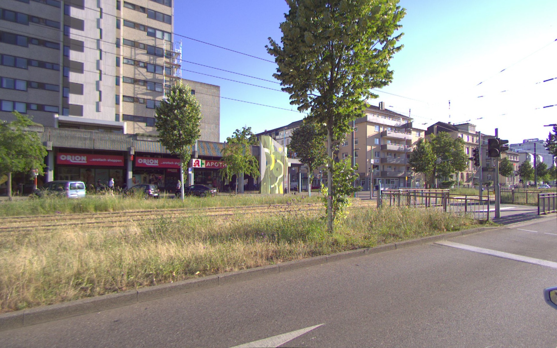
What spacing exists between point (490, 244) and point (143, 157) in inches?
1369

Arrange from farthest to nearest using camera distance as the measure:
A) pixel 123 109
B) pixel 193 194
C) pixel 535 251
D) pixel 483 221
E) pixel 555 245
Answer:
pixel 123 109
pixel 193 194
pixel 483 221
pixel 555 245
pixel 535 251

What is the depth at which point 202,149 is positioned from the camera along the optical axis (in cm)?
3655

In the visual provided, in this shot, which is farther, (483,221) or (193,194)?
(193,194)

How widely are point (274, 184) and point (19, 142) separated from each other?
2863 centimetres

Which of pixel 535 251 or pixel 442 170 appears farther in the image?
pixel 442 170

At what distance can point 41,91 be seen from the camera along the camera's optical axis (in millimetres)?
37619

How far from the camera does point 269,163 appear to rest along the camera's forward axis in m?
42.7

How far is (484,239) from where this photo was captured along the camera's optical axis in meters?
7.16

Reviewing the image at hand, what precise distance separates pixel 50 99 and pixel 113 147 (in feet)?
52.7

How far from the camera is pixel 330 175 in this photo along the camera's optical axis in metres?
7.20

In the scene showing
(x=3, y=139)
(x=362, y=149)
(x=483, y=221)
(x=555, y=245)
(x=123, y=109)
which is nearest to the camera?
(x=555, y=245)

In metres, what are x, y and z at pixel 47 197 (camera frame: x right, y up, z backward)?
(-10.13, -0.87, -12.40)

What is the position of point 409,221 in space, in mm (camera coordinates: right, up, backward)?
(3925, -1318, -8721)

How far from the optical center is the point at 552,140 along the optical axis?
76.6 feet

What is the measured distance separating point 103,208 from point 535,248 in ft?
50.3

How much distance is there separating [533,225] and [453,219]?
333 cm

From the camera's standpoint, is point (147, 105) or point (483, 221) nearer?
point (483, 221)

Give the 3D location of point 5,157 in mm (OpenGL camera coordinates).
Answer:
(-20915, 1344, -21704)

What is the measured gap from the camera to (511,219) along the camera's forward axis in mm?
10348

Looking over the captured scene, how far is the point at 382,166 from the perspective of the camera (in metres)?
63.1

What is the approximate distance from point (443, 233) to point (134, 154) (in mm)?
33848

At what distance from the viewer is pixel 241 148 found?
113ft
